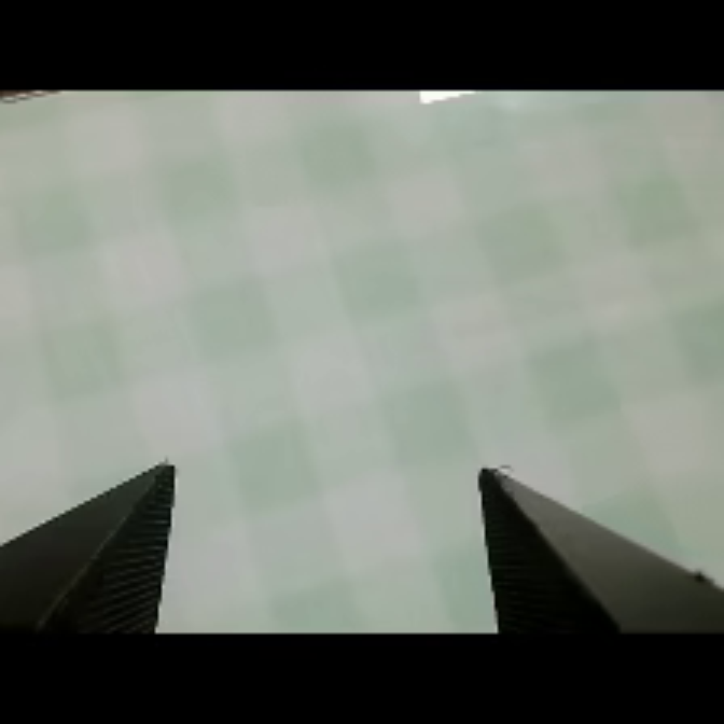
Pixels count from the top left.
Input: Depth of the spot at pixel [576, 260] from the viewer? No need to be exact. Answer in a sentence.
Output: It's 400 millimetres away.
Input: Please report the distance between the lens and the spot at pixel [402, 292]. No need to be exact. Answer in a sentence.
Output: Its depth is about 392 millimetres.
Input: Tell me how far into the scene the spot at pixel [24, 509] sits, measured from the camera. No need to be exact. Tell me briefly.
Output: 357 millimetres from the camera.
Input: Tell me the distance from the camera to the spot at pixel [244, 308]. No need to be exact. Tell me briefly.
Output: Approximately 387 millimetres.
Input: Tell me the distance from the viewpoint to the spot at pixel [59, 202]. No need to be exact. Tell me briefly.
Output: About 399 millimetres from the camera.
